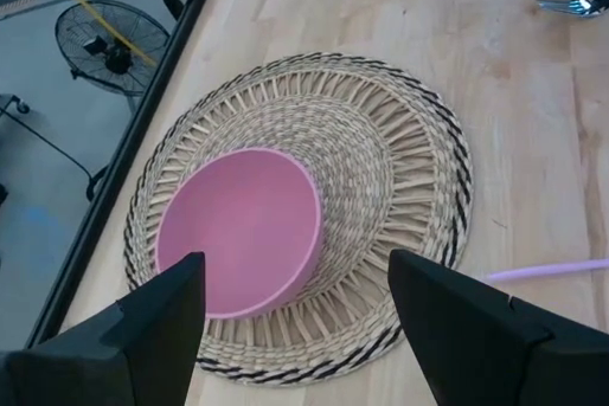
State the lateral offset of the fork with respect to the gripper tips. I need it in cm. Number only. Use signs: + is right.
29.6
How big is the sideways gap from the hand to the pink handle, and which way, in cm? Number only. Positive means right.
20.2
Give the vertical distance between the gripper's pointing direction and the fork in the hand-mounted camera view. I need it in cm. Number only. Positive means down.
-10.0
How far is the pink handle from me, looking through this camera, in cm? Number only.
27.6
